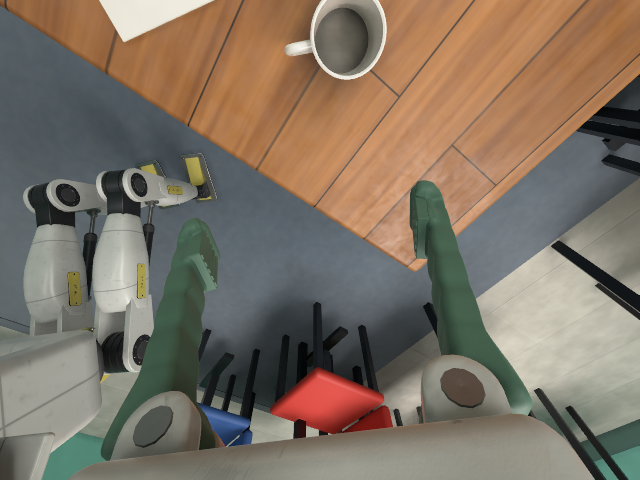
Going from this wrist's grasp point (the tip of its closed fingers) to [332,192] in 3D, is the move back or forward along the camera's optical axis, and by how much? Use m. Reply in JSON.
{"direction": "forward", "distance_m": 0.352}

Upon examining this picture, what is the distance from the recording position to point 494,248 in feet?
4.90

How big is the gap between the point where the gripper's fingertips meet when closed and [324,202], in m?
0.37

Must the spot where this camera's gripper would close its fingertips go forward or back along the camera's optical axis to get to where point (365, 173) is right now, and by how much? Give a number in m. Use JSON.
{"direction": "forward", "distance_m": 0.333}

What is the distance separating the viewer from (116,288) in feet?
2.22

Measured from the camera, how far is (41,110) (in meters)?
1.09

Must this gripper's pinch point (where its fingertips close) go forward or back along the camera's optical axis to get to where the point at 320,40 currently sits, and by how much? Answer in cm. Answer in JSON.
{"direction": "forward", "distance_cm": 22.1}

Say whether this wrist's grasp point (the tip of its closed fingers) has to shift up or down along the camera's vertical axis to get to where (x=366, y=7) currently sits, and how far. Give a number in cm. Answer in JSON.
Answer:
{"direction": "up", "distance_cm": 27.7}

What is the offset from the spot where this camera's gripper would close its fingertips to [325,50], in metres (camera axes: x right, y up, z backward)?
(0.015, 0.268, -0.228)

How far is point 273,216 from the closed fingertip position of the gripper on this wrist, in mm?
1211

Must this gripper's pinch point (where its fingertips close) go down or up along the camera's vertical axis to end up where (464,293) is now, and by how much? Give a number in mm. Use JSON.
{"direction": "down", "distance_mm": 30}

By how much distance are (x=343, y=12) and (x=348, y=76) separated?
11.7cm

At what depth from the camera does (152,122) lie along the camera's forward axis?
1.12 m

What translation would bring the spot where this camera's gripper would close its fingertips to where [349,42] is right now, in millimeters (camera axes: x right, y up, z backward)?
(49, 277, -223)

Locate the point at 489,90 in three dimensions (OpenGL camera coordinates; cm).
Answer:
(27.4, 24.2, -44.2)

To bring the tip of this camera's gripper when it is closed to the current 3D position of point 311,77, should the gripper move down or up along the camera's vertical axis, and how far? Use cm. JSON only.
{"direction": "up", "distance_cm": 24.2}

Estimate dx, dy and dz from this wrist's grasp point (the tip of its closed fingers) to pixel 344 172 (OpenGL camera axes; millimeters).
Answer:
(52, 113, -331)

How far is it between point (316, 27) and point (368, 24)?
73 millimetres

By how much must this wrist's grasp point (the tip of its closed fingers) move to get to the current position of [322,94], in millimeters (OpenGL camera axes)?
(10, 222, -263)

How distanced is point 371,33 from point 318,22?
7.4cm
